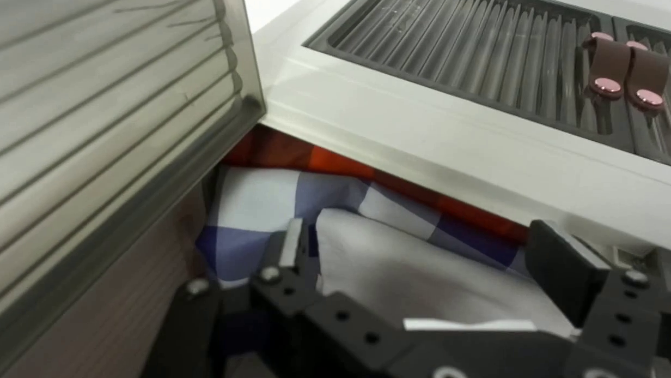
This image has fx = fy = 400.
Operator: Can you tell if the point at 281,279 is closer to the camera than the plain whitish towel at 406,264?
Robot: Yes.
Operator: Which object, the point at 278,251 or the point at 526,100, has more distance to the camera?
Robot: The point at 526,100.
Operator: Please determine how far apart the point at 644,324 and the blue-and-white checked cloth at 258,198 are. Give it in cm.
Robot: 20.1cm.
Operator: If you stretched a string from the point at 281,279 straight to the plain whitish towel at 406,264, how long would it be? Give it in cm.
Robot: 14.0cm.
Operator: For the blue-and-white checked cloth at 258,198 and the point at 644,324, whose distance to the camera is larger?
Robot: The blue-and-white checked cloth at 258,198.
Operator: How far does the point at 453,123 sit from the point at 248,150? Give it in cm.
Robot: 12.9cm.
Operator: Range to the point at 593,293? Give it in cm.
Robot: 12.2cm.
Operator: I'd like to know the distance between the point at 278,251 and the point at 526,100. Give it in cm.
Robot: 20.0cm.
